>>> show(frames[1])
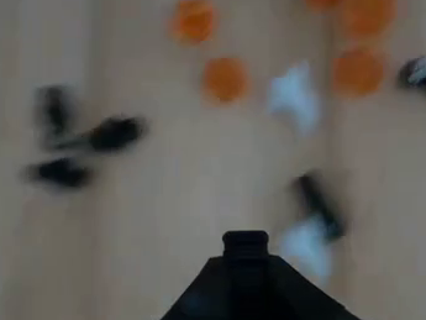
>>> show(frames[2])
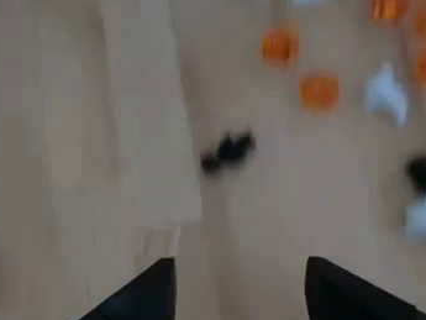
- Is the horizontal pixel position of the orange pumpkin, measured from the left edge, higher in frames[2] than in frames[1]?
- Yes.
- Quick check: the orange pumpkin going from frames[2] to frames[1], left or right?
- Left.
